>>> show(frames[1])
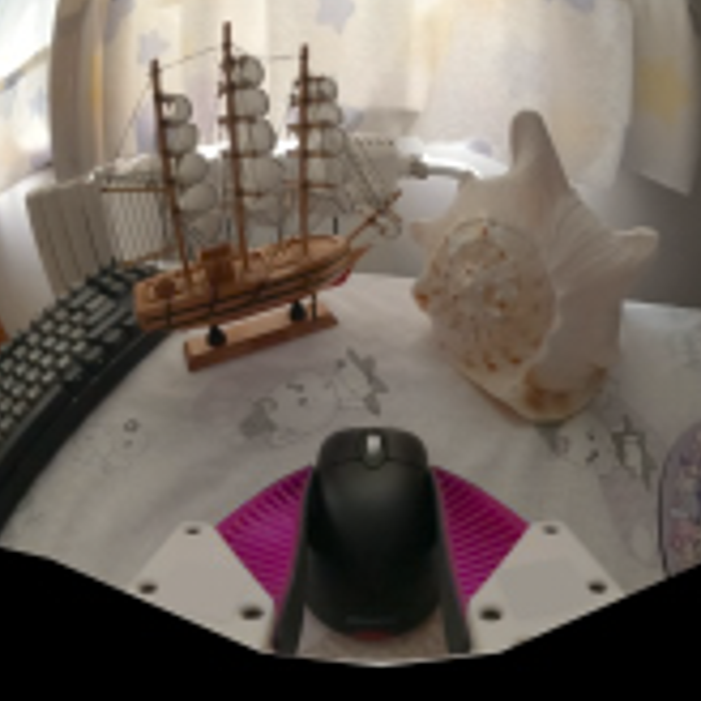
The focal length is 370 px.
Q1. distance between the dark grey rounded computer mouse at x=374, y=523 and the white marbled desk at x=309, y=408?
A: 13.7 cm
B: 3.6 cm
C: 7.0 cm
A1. A

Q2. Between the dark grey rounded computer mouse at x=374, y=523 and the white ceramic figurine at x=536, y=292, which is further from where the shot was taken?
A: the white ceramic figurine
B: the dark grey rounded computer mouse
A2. A

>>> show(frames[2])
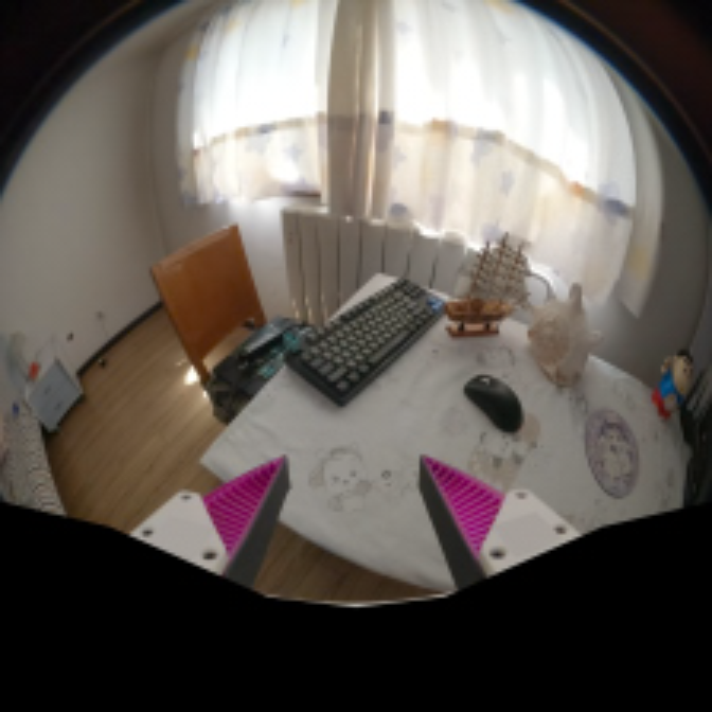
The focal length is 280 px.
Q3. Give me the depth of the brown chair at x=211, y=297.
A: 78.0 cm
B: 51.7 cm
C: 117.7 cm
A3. A

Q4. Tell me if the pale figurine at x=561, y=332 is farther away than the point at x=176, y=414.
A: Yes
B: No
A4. B

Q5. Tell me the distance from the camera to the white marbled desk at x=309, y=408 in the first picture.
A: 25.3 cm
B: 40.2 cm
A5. A

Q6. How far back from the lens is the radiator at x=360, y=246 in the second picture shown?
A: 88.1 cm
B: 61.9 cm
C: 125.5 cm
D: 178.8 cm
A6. A

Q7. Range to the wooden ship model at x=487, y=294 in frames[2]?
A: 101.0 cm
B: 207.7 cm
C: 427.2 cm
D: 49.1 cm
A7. D

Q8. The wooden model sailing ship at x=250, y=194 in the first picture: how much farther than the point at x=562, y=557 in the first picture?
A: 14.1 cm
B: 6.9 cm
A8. A

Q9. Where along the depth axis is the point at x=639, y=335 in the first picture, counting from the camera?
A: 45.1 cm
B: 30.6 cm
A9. B

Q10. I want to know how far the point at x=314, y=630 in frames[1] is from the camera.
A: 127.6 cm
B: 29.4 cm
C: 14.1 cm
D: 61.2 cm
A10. C

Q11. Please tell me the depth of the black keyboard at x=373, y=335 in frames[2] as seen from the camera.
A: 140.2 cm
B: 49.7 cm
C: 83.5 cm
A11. B

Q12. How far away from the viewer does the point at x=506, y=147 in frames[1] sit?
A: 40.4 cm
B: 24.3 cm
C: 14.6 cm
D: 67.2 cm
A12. A

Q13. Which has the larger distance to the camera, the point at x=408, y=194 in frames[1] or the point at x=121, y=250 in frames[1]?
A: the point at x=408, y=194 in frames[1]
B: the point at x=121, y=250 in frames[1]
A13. A

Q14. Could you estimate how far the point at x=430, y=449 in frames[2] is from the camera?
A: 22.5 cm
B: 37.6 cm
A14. B

